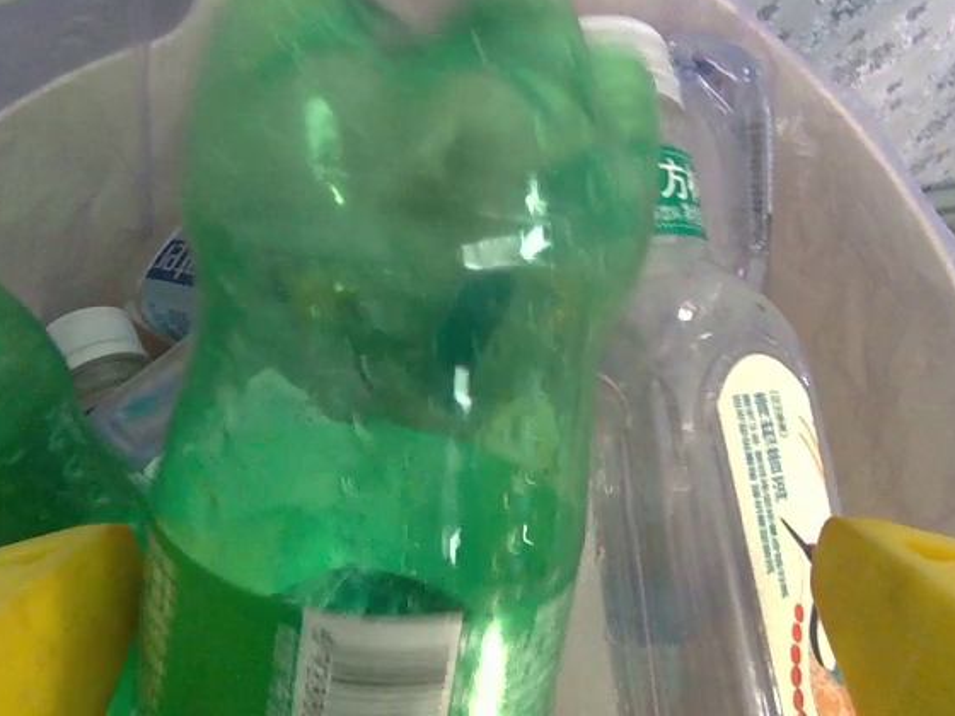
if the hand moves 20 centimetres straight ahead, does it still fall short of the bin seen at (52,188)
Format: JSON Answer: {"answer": false}
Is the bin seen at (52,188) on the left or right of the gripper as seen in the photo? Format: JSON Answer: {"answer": "left"}
